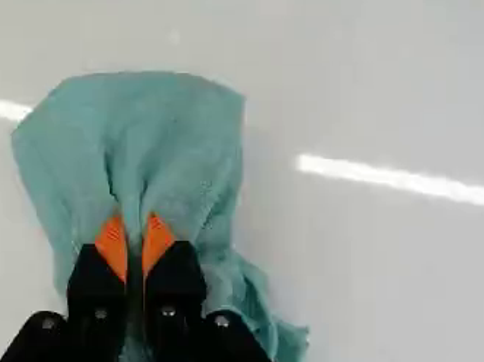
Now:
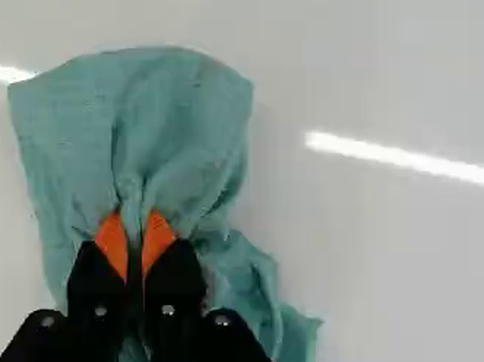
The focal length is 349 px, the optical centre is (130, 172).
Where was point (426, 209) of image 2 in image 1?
[369, 199]
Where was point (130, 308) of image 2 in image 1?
moved
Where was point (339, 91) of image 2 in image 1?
[287, 97]
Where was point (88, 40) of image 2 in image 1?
[62, 59]
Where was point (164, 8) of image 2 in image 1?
[129, 30]
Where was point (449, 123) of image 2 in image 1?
[386, 122]
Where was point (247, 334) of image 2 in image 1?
on the gripper
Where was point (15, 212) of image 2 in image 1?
out of view
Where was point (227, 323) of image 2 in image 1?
on the gripper
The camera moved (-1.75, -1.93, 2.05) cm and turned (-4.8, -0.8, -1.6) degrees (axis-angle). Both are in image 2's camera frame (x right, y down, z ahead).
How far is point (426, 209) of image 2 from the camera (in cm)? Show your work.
Same point in image 1: (369, 199)
Lens distortion: small
With the camera's turn undone = (369, 199) rotated by (4.8, 0.8, 1.6) degrees = (375, 177)
Disparity in x = 375 − 426 = -51 px
Pixels from centre = 375 − 130 = 245 px
Depth = (focal length × move right − pixels from centre × move ahead) ÷ disparity = (349 × (-1.75) − 245 × 2.05) ÷ (-51) = (-610.75 − 502.25) ÷ (-51) = -1113 ÷ (-51) = 21.8 cm
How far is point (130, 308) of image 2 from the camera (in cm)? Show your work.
Same point in image 1: it moved, so can't triangulate
Estimated depth ≈ 14.0 cm
